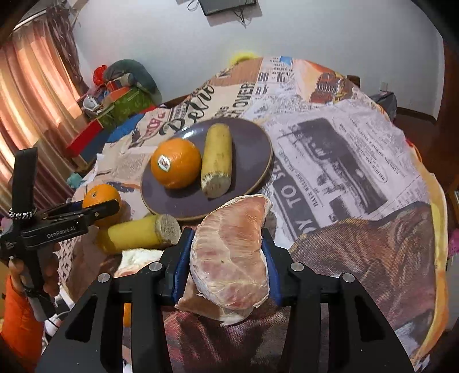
The real-world width of the short yellow-skinned cut stalk is close to 1.4 inches.
The peeled pomelo segment has a depth from the camera of 3.7 inches.
In camera coordinates, the short yellow-skinned cut stalk has a depth of 7.8 inches.
The camera's distance to the sticker comes out to 7.8 inches.
The vector from the peeled pomelo segment at (x=231, y=258) to the short yellow-skinned cut stalk at (x=217, y=160) has a length of 5.0 inches.
